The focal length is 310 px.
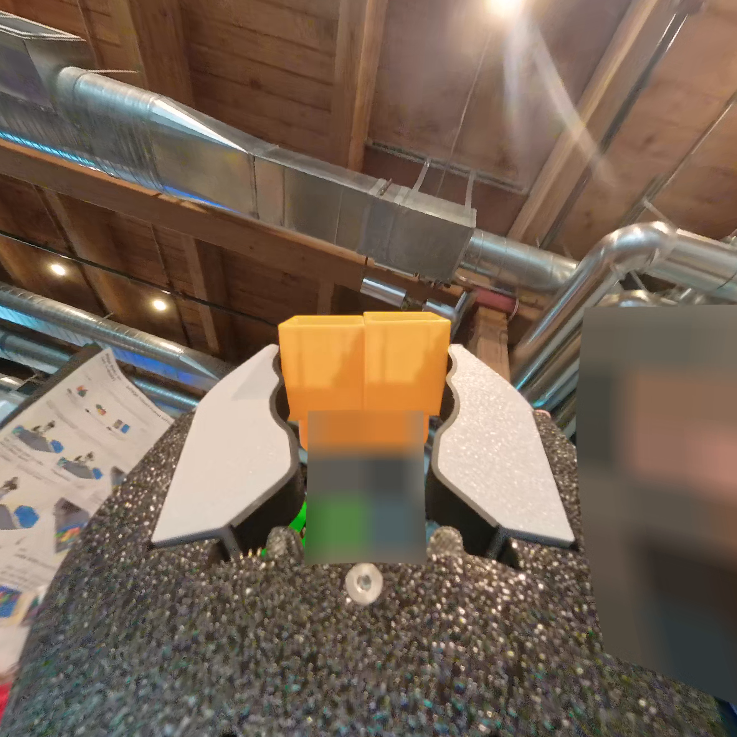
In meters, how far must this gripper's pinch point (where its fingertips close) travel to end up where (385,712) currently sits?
0.118

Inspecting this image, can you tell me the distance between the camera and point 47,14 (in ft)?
6.653

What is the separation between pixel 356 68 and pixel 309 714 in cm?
213.5

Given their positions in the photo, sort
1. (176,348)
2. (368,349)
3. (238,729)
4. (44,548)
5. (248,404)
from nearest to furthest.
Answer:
1. (238,729)
2. (248,404)
3. (368,349)
4. (44,548)
5. (176,348)

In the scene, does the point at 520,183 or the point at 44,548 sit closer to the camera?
the point at 44,548

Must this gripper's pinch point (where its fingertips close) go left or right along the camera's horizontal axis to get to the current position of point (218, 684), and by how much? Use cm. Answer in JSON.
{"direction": "left", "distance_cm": 1.8}

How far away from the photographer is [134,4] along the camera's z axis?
5.318 ft

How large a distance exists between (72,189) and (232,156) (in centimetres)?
166.0

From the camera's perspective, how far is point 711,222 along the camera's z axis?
1878 millimetres

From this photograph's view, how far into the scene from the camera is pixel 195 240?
2603 mm

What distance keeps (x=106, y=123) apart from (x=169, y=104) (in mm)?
361

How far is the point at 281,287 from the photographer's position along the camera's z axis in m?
3.076

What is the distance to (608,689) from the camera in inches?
1.54

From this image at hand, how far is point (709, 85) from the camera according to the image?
1517 mm

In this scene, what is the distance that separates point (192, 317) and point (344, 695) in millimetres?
4329

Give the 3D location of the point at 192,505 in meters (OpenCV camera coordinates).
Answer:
(-0.037, 0.028, 0.064)

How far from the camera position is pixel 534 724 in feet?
0.120

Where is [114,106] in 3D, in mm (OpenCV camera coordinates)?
(-1248, -1292, 1523)

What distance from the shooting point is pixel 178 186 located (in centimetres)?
170.4

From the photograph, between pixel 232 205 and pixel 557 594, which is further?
pixel 232 205

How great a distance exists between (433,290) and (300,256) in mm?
934

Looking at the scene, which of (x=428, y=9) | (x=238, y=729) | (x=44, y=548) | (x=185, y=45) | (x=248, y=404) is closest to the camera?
(x=238, y=729)

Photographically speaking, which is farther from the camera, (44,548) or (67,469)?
(67,469)

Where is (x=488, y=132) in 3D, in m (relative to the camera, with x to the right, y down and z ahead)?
(0.716, -1.414, 1.851)

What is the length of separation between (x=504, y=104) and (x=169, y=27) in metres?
2.017

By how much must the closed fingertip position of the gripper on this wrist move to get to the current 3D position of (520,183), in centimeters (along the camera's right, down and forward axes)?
(97.3, -117.4, 183.6)

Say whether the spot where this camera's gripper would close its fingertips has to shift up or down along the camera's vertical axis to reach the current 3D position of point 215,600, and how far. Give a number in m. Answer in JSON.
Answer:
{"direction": "down", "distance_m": 0.045}
